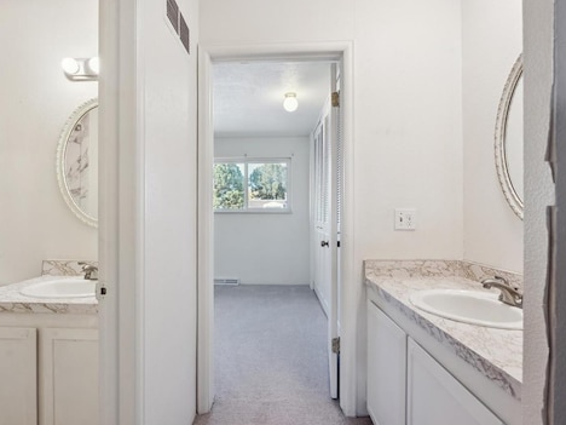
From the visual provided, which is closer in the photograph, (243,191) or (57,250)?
(57,250)

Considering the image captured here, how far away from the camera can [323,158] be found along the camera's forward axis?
12.8 feet

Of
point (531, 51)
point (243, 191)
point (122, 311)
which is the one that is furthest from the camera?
point (243, 191)

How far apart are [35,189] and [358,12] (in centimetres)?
209

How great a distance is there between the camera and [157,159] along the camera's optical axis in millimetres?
1200

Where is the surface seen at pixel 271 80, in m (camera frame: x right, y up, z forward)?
(-0.12, 1.26, 3.12)

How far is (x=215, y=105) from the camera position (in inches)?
149

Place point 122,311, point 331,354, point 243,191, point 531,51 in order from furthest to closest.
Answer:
point 243,191 > point 331,354 > point 122,311 > point 531,51

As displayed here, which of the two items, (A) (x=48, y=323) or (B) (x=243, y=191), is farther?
(B) (x=243, y=191)

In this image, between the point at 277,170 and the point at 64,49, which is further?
the point at 277,170

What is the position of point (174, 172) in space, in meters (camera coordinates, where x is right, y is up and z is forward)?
(-0.49, 0.18, 1.41)

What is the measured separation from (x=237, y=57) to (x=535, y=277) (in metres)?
1.88

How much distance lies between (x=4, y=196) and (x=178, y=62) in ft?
4.22

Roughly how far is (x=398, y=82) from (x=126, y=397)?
197cm

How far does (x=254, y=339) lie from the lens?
2.89 metres

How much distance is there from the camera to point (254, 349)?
2.68 meters

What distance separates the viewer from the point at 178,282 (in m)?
1.45

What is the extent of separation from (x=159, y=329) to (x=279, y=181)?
4.19 m

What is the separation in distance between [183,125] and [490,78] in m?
1.50

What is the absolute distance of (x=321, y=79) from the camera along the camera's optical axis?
3.16m

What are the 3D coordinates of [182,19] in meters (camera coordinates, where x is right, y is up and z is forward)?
(-0.49, 0.92, 1.53)

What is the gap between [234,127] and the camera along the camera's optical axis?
4699mm

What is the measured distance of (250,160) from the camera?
5196mm
